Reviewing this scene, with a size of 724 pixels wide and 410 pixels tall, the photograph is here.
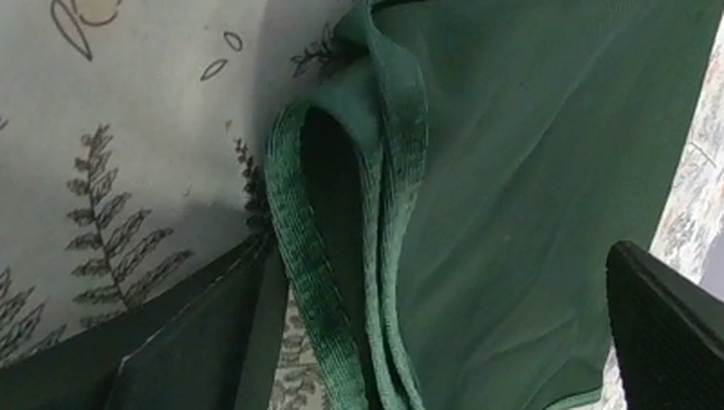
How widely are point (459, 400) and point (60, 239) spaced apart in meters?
0.16

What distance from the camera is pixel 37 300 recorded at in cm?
11.9

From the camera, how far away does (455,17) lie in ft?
0.52

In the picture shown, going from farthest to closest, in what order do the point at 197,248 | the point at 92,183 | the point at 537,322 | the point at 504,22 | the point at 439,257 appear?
1. the point at 537,322
2. the point at 439,257
3. the point at 504,22
4. the point at 197,248
5. the point at 92,183

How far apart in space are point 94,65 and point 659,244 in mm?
446

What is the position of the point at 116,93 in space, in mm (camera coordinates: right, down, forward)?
(-34, -16, 113)

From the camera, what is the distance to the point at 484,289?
0.23 m

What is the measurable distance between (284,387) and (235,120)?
77 mm

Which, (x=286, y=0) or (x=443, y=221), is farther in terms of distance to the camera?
(x=443, y=221)

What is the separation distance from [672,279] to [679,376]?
22mm

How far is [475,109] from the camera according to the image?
6.69 inches

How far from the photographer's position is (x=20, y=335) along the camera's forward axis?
0.392 ft

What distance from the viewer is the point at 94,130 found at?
113 mm

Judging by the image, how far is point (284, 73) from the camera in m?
0.14

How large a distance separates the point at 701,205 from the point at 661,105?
311 millimetres

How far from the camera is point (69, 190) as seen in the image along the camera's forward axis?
4.50 inches

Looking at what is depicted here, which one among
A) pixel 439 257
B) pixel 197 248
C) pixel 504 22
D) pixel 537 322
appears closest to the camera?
pixel 197 248

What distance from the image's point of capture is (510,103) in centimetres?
18.3

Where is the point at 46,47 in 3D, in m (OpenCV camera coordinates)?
(-0.040, -0.020, 0.102)

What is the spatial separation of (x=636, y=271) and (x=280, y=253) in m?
0.07

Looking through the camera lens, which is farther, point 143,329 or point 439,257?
point 439,257

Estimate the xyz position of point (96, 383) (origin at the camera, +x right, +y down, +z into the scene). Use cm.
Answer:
(-2.6, 1.8, 8.2)
